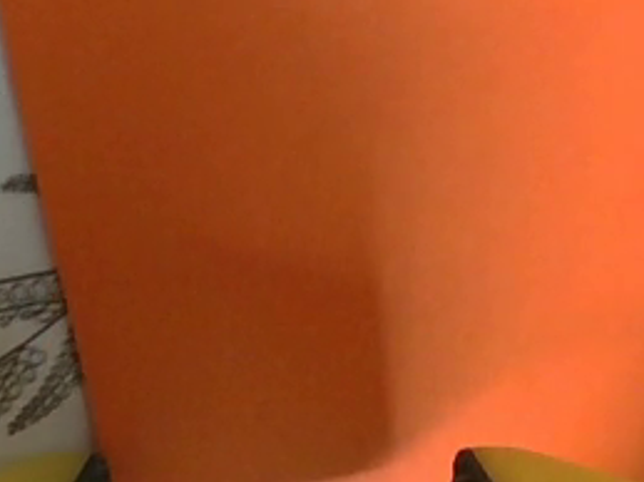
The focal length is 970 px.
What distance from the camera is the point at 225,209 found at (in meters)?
0.09

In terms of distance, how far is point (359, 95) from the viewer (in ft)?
0.31

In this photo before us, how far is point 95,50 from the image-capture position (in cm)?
8.0

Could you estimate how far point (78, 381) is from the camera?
91 millimetres

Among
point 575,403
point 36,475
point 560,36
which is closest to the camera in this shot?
point 36,475

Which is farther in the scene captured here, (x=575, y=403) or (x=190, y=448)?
(x=575, y=403)

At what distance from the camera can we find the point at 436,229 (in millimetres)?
106

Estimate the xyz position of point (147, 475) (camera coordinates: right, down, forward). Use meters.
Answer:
(-0.017, 0.023, 0.099)

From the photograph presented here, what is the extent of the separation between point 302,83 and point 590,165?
0.04 meters

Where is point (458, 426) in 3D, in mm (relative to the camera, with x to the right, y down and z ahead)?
(16, 21, 118)

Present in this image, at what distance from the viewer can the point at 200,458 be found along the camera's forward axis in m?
0.10

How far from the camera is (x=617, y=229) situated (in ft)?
0.40

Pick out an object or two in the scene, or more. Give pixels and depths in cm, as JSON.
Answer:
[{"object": "sheet", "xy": [406, 36], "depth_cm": 9.5}]

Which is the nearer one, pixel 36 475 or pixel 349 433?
pixel 36 475

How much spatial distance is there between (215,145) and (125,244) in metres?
0.01

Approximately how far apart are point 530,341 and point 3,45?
73mm

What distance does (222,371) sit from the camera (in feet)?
0.32

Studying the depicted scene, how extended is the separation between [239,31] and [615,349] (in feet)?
0.24
